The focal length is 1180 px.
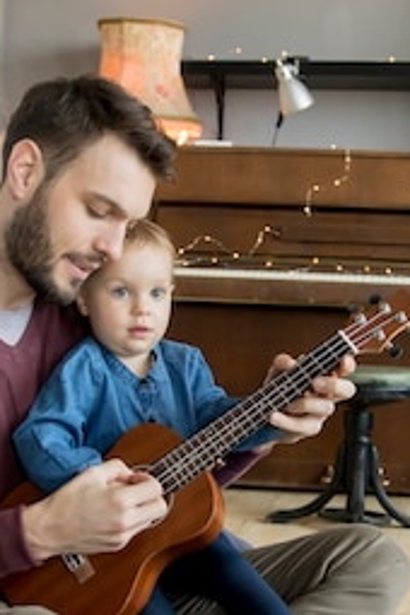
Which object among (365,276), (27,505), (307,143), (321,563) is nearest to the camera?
(27,505)

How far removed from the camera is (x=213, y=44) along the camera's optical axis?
14.0 ft

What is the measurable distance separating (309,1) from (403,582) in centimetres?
293

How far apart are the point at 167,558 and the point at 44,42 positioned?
10.3 feet

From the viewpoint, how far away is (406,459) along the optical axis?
12.4ft

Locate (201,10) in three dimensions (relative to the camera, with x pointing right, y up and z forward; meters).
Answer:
(-0.01, 1.06, 4.29)

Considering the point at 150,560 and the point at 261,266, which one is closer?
the point at 150,560

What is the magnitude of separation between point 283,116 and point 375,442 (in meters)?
1.16

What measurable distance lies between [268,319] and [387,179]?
0.59m

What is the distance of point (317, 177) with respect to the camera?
3.81 m

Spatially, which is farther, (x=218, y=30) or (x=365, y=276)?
(x=218, y=30)

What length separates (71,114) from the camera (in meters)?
1.62

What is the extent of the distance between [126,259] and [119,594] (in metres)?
0.51

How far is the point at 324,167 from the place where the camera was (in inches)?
150

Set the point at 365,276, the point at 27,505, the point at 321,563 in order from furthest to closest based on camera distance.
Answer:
the point at 365,276
the point at 321,563
the point at 27,505

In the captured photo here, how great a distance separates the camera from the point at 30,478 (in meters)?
1.58

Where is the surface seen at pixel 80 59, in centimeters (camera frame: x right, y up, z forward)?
(-45, 90, 439)

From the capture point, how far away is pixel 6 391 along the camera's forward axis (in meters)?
1.63

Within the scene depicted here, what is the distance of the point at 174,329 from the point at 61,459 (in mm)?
2314

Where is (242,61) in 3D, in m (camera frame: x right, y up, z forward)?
(0.13, 0.83, 4.05)

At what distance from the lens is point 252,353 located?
381cm

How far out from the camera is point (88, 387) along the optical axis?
1.67m

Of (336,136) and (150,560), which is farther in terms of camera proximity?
(336,136)
